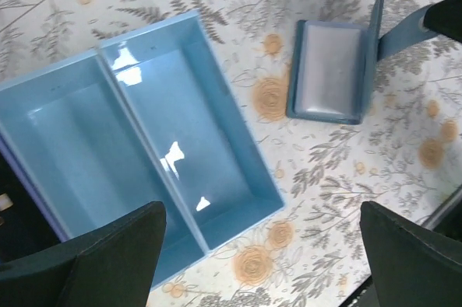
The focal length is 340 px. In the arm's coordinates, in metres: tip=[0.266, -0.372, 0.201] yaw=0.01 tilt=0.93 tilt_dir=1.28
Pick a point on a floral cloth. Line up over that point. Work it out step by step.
Floral cloth: at (20, 19)
Going straight down, the gripper lands at: (196, 180)
Error right in the picture ≈ -0.142 m
Error up in the picture ≈ 0.134 m
Picture right, in the arm's axes = (cos(yaw), sin(yaw)) = (cos(0.01), sin(0.01)) = (1.000, 0.010)
Picture up, in the arm's axes = (-sin(yaw), cos(yaw)) = (-0.010, 1.000)
Move = error right · picture right + error up · picture up = -0.142 · (1.000, 0.010) + 0.134 · (-0.010, 1.000) = (-0.143, 0.133) m
Target = tip + move = (0.266, -0.372) + (-0.143, 0.133) = (0.123, -0.239) m
Distance to move = √((-0.143)² + 0.133²) = 0.195 m
Already lined up (within 0.02 m)? 0.195 ≥ 0.02, so no
